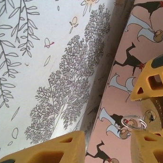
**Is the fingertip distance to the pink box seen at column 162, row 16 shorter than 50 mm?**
No

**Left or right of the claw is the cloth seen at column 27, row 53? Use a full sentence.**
Compared with the jaws, the cloth seen at column 27, row 53 is off to the left.

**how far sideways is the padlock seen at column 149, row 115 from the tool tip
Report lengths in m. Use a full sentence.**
The side-to-side move that centers the gripper on the padlock seen at column 149, row 115 is 0.030 m right.

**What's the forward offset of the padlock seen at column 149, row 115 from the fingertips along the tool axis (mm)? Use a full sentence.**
Along the gripper's pointing direction, the padlock seen at column 149, row 115 lies ahead of the fingertips by 36 mm.

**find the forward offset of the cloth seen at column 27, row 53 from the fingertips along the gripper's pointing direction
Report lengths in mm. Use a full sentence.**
Counting only the direction the gripper points, the cloth seen at column 27, row 53 is ahead of the jaw tips by 27 mm.

